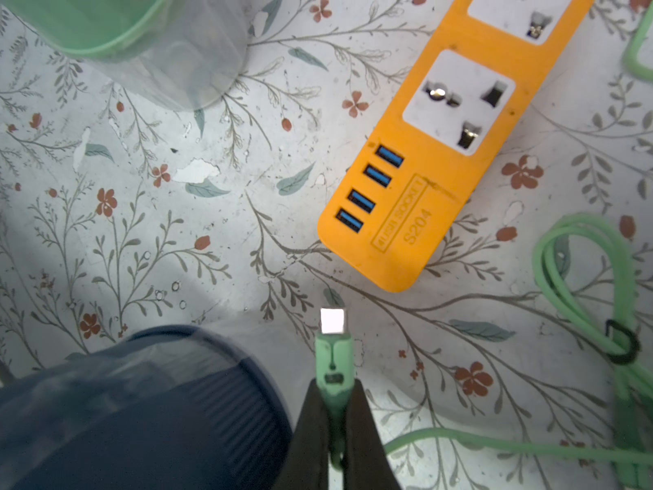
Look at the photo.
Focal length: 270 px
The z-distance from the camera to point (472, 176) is 10.9 cm.
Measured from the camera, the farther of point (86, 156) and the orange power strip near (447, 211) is point (86, 156).
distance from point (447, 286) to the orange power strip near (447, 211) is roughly 4.3 cm
